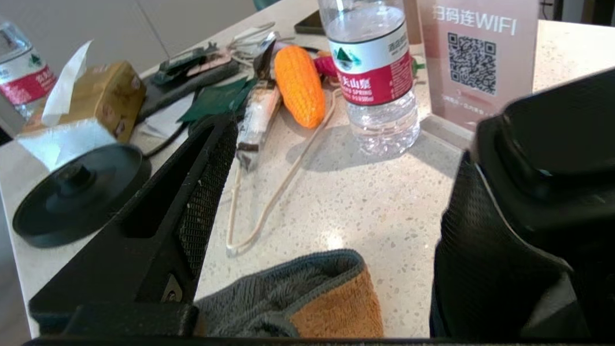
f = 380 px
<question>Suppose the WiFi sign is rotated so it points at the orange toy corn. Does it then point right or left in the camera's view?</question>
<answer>left</answer>
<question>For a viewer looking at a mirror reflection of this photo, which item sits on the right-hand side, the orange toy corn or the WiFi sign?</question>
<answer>the orange toy corn</answer>
